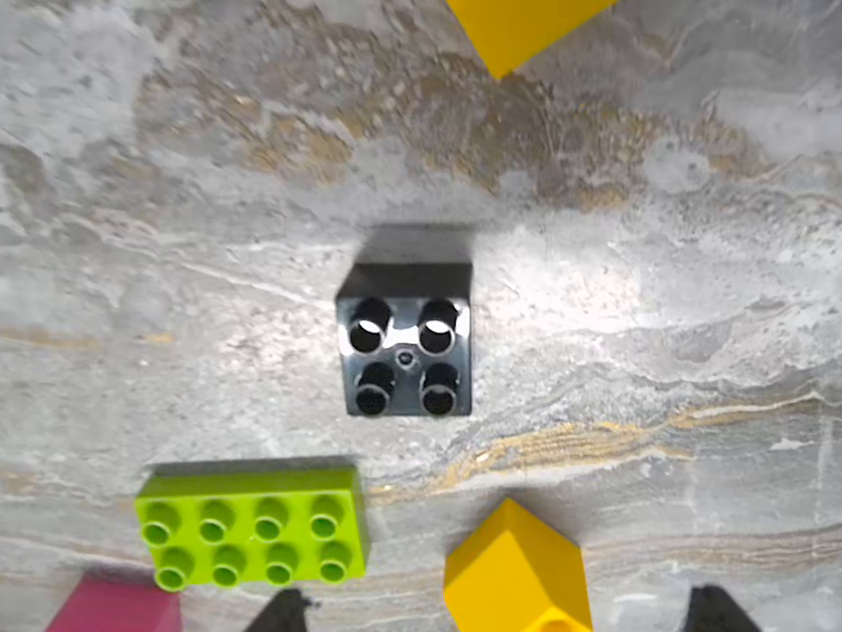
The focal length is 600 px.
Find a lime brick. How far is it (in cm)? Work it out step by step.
Pixel: (273, 527)
Edges: (141, 534), (363, 522)
Size in the image = √((363 - 141)² + (534 - 522)²) = 222 px
True size ≈ 6.4 cm
Depth = focal length · true size / size in the image = 600 · 6.4 / 222 = 17.3 cm
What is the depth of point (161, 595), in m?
0.20
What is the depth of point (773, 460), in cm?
18.0
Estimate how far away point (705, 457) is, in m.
0.18
